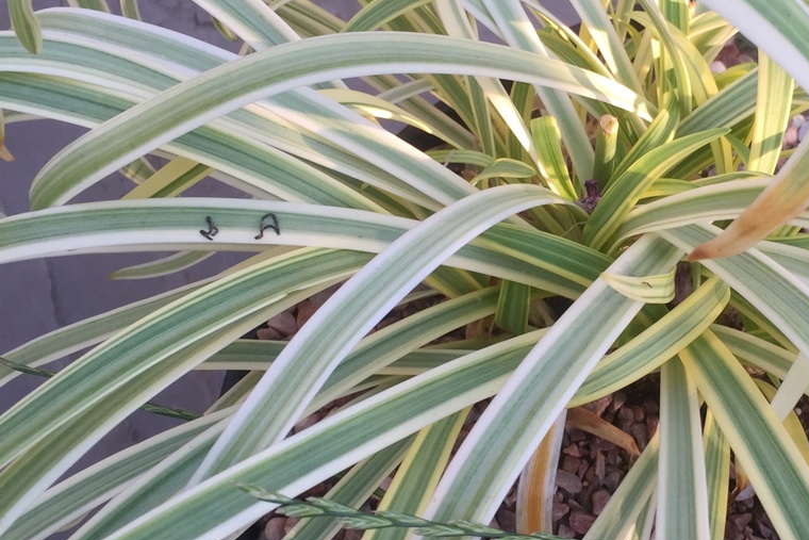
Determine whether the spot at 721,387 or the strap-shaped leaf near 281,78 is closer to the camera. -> The strap-shaped leaf near 281,78.
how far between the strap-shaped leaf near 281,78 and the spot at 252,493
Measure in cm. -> Approximately 12.2 centimetres.
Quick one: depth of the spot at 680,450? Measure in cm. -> Approximately 47.4 centimetres.
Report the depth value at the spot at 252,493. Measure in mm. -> Approximately 397 millimetres.
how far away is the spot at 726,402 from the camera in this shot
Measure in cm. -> Approximately 47.7 centimetres.
